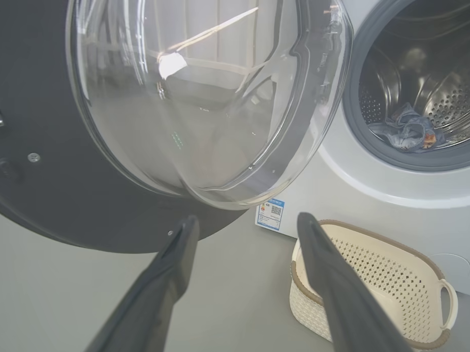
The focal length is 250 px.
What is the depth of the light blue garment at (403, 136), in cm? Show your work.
Real size ~ 9.6 cm
Edges: (394, 148), (421, 115)
Size in pixels = sqrt((421 - 394)**2 + (148 - 115)**2) = 43 px
Distance = focal length * real size / size in pixels = 250 * 9.6 / 43 = 55.8 cm
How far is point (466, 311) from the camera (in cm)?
56.5
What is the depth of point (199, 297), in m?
0.563
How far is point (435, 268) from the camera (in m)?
0.504
